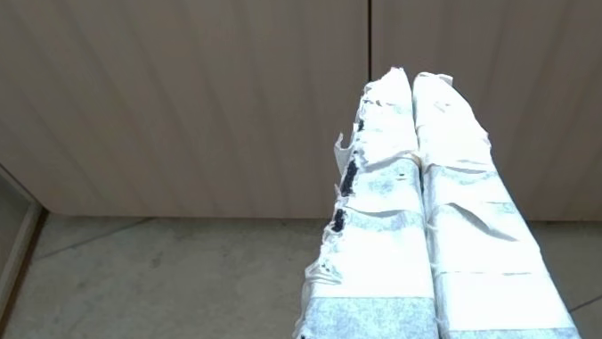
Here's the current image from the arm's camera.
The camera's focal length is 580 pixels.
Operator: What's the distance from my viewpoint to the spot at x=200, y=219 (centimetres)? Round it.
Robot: 84
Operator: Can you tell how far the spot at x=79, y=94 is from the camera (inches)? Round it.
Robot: 22
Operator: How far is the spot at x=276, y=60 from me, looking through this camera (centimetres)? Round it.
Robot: 50
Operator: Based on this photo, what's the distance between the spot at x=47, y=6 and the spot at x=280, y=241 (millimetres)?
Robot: 444
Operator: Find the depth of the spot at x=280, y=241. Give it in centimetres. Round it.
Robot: 81
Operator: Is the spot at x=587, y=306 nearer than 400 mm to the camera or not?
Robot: no
